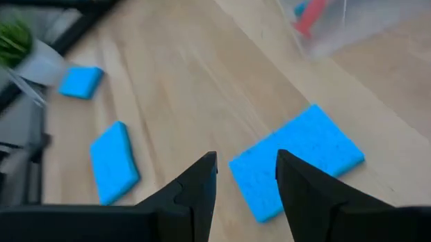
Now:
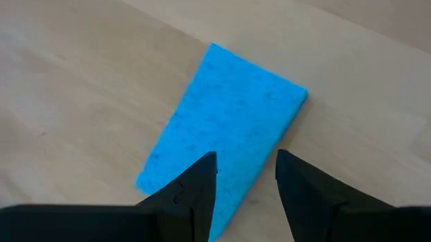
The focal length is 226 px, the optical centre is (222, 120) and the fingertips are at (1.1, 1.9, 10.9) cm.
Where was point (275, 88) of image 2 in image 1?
[341, 144]
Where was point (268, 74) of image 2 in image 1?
[341, 134]
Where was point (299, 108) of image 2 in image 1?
[354, 164]
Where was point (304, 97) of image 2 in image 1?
[360, 159]
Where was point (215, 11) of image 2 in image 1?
[325, 87]
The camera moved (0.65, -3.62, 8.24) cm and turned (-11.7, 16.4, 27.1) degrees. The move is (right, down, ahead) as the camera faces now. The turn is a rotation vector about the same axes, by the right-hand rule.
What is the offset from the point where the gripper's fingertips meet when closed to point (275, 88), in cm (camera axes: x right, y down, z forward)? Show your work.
Same point in image 1: (341, 144)
Lens distortion: small
Corrected for the turn = (341, 144) rotated by (11.7, -16.4, -27.1) degrees = (259, 61)
Disparity in y = 61 - 88 = -27 px
Pixels from centre = 61 - 120 = -59 px
Depth = (focal length × move down - pixels from centre × move ahead) / disparity = (226 × (-3.62) - (-59) × 8.24) / (-27) = (-818.12 - (-486.16)) / (-27) = -331.96 / (-27) = 12.3 cm
Right of the camera = (x - centre x) × depth / focal length = (275 - 222) × 12.3 / 226 = 2.9 cm
Down from the camera = (y - centre y) × depth / focal length = (88 - 120) × 12.3 / 226 = -1.7 cm
Offset = (right, down, depth) - fingertips = (2.9, -1.7, 12.3) - (1.1, 1.9, 10.9) = (1.8, -3.6, 1.4) cm
Would closing now pinch that exact spot? no
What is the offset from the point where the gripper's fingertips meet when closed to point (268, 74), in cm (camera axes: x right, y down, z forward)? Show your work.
Same point in image 1: (341, 134)
Lens distortion: small
Corrected for the turn = (341, 134) rotated by (11.7, -16.4, -27.1) degrees = (255, 52)
Disparity in y = 52 - 74 = -22 px
Pixels from centre = 52 - 120 = -68 px
Depth = (focal length × move down - pixels from centre × move ahead) / disparity = (226 × (-3.62) - (-68) × 8.24) / (-22) = (-818.12 - (-560.32)) / (-22) = -257.8 / (-22) = 11.7 cm
Right of the camera = (x - centre x) × depth / focal length = (268 - 222) × 11.7 / 226 = 2.4 cm
Down from the camera = (y - centre y) × depth / focal length = (74 - 120) × 11.7 / 226 = -2.4 cm
Offset = (right, down, depth) - fingertips = (2.4, -2.4, 11.7) - (1.1, 1.9, 10.9) = (1.3, -4.3, 0.8) cm
Would closing now pinch that exact spot? no
